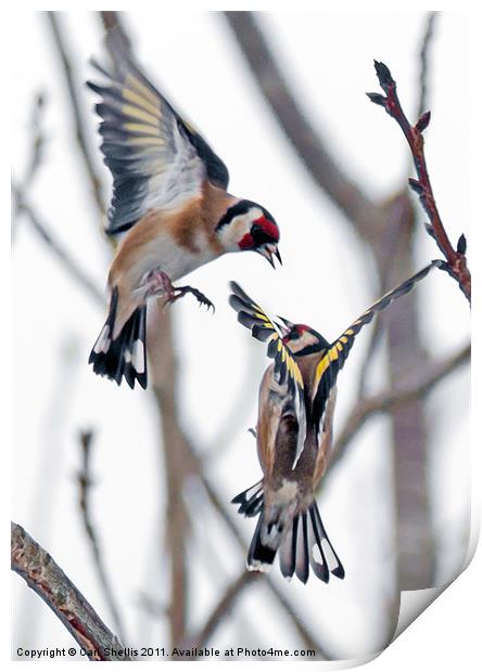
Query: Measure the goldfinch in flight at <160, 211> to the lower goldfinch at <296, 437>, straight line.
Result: About 124 millimeters, straight-line.
